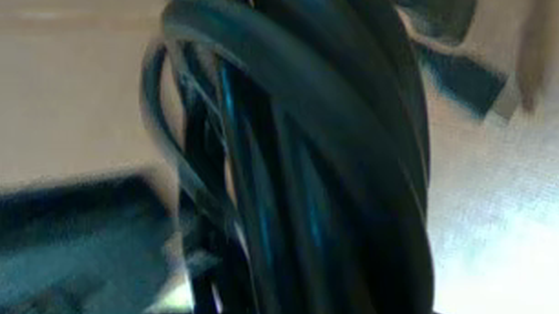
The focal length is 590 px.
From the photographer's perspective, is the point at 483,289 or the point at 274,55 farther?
the point at 483,289

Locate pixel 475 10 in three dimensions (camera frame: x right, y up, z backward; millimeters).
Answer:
(85, 64, -244)

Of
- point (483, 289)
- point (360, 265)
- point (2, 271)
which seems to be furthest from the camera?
point (483, 289)

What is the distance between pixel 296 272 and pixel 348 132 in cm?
1.9

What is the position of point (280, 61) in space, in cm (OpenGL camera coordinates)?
(0.0, 1.2, -7.7)

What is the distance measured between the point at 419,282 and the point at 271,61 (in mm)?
35

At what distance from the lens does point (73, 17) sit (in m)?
0.830

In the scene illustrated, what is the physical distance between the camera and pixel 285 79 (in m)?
0.076

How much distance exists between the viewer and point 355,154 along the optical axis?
2.93 inches

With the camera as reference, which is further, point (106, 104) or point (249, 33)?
point (106, 104)

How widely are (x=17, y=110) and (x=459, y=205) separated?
0.703 metres

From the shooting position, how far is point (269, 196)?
7.8 centimetres

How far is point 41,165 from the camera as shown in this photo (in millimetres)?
855

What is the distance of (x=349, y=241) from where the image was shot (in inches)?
2.97

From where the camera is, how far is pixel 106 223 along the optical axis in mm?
120

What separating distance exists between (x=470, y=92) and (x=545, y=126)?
1.45 inches

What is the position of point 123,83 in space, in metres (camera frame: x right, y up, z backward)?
(-0.217, 0.106, -0.872)

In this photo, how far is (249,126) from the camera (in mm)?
79

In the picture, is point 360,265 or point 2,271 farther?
point 2,271

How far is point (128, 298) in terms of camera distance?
125 millimetres

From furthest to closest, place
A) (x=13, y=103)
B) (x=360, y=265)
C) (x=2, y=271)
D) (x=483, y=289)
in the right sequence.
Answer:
(x=13, y=103), (x=483, y=289), (x=2, y=271), (x=360, y=265)

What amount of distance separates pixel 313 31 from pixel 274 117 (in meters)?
0.013

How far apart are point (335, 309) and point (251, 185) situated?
0.75 inches
